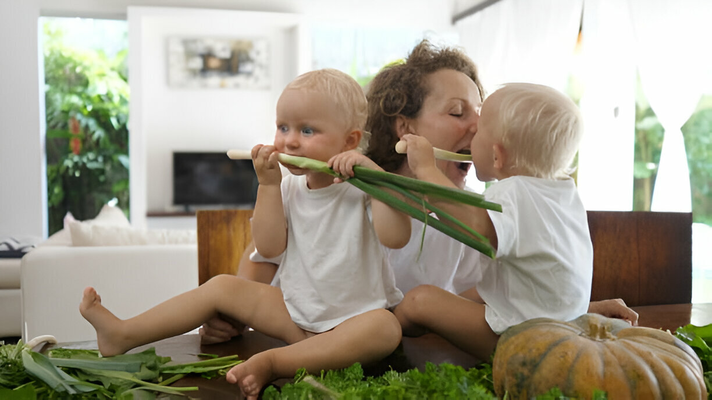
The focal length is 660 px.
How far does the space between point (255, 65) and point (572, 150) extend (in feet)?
23.0

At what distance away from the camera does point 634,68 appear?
182 inches

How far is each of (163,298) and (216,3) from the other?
4978 millimetres

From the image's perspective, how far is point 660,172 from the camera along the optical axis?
14.5ft

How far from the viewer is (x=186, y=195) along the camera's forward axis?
25.2ft

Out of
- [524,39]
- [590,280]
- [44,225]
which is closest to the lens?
[590,280]

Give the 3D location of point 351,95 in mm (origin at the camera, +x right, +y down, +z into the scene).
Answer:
(-9, -192, 1223)

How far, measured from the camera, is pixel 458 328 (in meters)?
1.08

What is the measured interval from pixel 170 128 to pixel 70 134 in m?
1.16

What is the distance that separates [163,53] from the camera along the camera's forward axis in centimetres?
762

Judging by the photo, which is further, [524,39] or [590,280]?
[524,39]

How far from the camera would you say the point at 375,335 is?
1046 mm

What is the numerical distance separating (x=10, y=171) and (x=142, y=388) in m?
7.05

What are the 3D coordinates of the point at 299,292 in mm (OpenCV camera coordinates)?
(-99, 164, 1174)

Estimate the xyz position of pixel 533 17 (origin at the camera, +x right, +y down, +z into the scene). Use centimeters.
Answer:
(153, -158, 575)

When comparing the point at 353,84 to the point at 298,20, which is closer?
the point at 353,84

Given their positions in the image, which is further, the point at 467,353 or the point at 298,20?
the point at 298,20

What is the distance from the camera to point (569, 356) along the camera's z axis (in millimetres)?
783

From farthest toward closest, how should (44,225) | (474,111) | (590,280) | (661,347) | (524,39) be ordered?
(44,225) → (524,39) → (474,111) → (590,280) → (661,347)

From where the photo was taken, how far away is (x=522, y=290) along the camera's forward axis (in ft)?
3.47

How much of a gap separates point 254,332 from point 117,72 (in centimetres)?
719

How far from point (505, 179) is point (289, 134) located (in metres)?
0.39

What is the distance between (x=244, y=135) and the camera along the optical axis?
7883 mm
